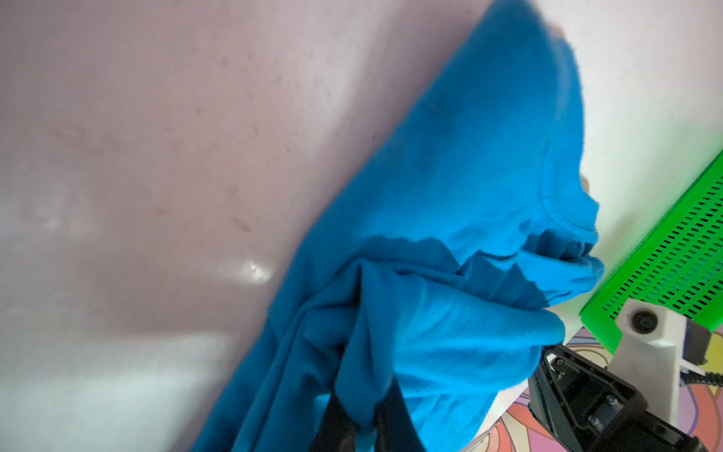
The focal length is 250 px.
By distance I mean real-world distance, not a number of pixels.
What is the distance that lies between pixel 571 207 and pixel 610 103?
0.046 meters

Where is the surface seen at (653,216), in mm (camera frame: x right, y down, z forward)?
(371, -6, 322)

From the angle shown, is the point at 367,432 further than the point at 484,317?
No

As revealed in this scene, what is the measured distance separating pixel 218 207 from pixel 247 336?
0.045 m

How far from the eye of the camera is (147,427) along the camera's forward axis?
7.9cm

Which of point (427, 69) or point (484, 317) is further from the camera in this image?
point (484, 317)

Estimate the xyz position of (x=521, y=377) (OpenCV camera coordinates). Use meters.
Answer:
(0.110, 0.101, 0.175)

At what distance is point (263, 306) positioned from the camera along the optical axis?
78mm

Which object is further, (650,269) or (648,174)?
(650,269)

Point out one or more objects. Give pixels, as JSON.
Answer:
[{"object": "bright blue t-shirt", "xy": [450, 196]}]

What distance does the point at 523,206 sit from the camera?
3.85 inches

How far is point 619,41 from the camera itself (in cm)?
9.6

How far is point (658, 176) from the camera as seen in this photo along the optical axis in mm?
237

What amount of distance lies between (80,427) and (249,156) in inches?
3.27

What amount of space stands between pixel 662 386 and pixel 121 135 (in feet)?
1.131

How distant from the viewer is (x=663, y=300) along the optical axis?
13.06 inches

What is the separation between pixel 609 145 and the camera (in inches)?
5.48

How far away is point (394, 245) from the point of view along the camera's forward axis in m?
0.081
